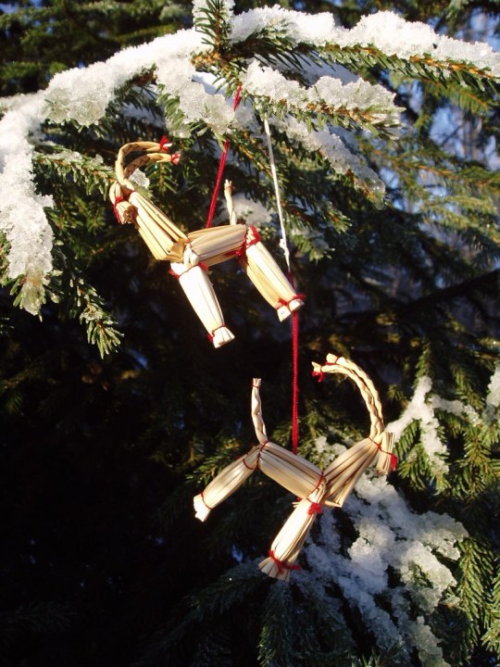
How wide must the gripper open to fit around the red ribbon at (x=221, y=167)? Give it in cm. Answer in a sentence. I'd put it at 0.2 cm.
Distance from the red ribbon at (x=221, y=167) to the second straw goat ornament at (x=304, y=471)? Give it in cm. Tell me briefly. Best guess: 13.4 cm.
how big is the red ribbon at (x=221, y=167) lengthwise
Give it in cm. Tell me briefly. Somewhere around 6.2 cm.
